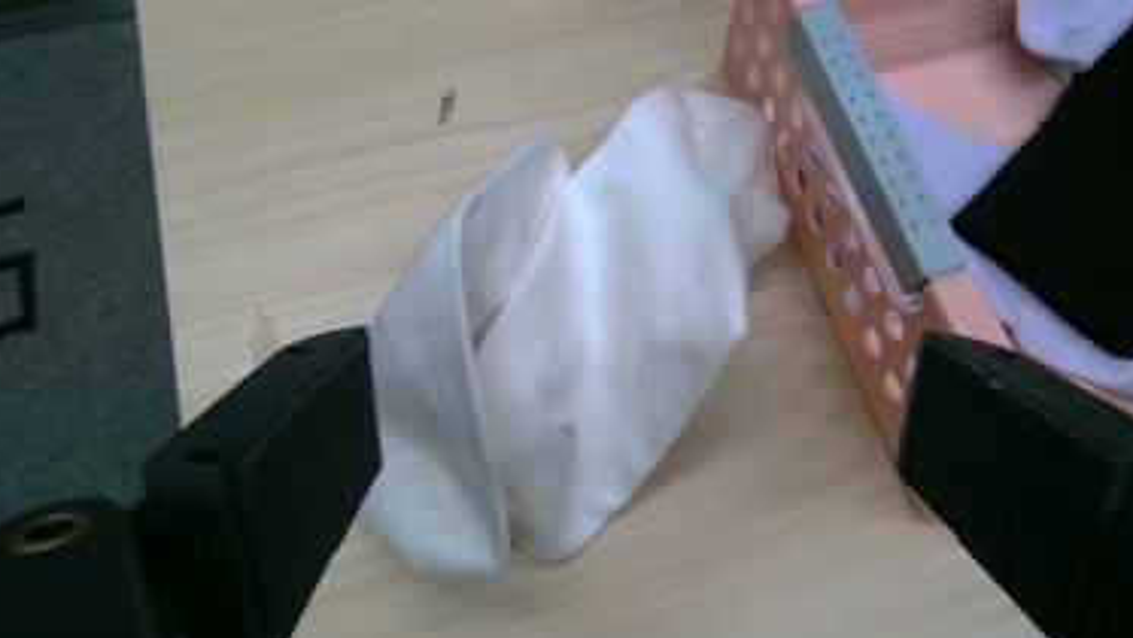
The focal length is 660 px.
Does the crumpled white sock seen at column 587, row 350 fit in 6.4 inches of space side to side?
Yes.
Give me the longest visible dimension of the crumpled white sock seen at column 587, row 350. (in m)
0.177 meters.
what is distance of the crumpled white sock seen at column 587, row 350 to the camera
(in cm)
19.2 centimeters.
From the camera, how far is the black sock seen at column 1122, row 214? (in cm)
22.9 centimeters.
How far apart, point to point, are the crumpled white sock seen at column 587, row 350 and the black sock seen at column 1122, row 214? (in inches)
7.7 inches.
